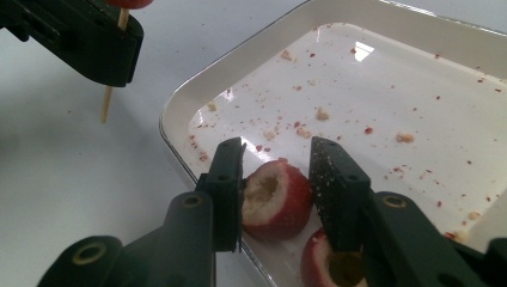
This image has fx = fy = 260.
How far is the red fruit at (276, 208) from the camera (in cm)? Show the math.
True size ≈ 2.6 cm
Edge pixels: (276, 160), (276, 239)
Size in pixels = 239 - 160 = 79 px
Distance from the camera = focal length × true size / size in pixels = 260 × 2.6 / 79 = 8.6 cm
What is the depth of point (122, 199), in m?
0.14
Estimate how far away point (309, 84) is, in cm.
15.0
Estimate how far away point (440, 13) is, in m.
0.16
